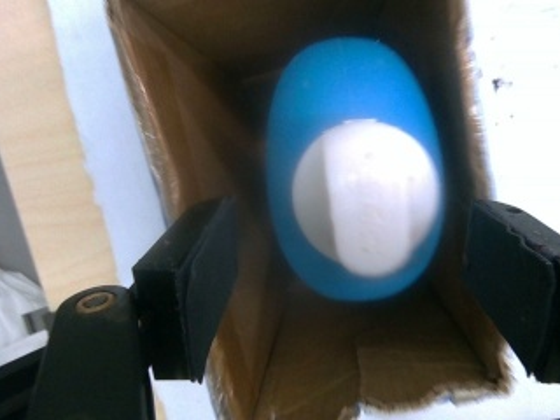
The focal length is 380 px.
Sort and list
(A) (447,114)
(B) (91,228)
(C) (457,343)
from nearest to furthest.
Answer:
1. (A) (447,114)
2. (C) (457,343)
3. (B) (91,228)

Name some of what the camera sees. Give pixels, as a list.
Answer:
- blue bottle (354, 167)

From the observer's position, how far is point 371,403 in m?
0.13

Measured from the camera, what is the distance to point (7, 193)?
1.07 m

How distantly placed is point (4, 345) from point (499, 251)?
1340 millimetres

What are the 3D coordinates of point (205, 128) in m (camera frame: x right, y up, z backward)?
(-0.031, 0.034, -0.162)

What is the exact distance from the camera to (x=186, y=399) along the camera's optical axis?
316mm

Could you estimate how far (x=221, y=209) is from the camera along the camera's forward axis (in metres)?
0.10

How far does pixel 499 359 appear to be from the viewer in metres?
0.11

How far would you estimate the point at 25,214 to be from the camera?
13.25 inches

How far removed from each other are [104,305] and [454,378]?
0.369ft

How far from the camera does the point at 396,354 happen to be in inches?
5.69

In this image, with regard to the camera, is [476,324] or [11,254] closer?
[476,324]

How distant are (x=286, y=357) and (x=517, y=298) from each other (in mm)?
120

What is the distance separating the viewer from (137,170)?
0.30m

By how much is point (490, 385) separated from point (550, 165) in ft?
0.66

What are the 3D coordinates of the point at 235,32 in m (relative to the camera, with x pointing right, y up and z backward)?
(-0.019, 0.079, -0.171)

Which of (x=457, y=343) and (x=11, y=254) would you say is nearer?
(x=457, y=343)
